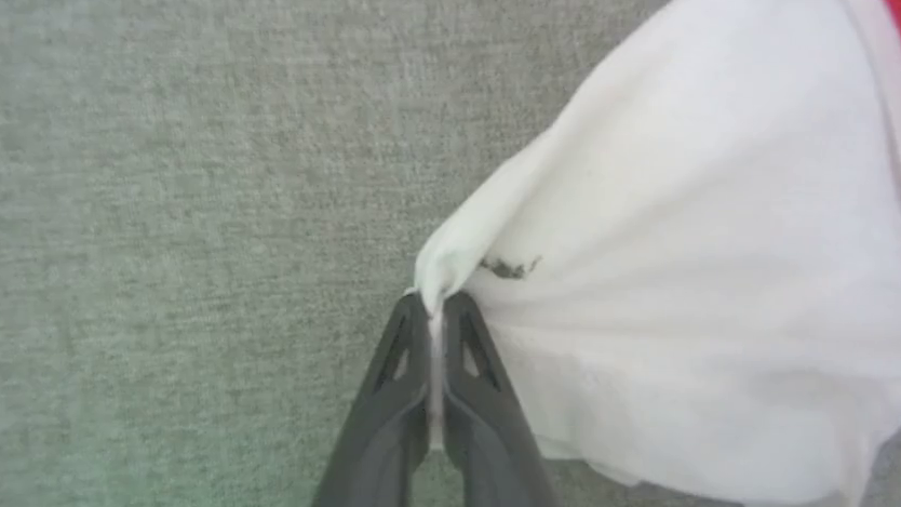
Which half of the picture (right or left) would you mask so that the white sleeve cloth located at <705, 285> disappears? right
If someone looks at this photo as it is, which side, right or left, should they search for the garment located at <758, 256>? right
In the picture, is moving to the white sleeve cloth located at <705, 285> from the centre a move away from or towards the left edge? away from
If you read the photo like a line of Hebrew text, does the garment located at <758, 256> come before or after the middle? before
